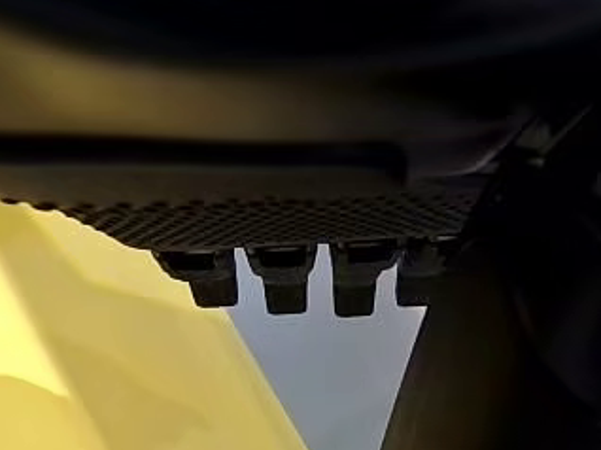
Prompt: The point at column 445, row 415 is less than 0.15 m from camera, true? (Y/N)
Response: Y

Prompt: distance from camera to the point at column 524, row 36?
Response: 0.053 m

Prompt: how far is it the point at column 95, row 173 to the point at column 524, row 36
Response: 0.048 m

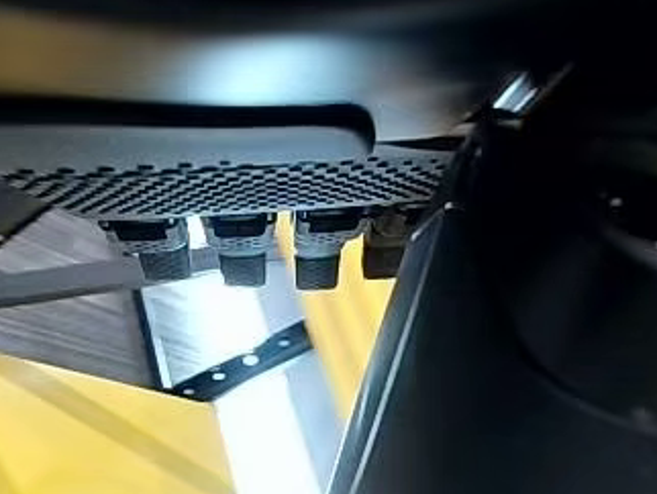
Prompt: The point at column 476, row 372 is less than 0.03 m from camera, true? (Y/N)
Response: N

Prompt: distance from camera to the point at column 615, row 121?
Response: 0.063 m

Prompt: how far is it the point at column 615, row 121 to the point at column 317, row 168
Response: 0.037 m

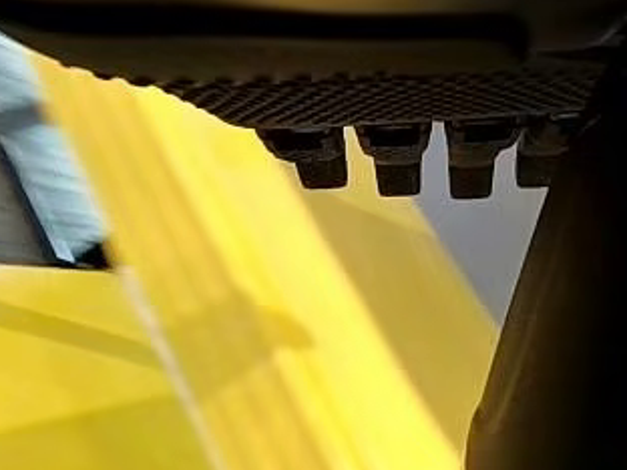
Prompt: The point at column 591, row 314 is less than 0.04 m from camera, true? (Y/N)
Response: N

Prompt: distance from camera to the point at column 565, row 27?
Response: 0.057 m

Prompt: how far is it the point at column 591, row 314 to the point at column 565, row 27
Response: 0.033 m

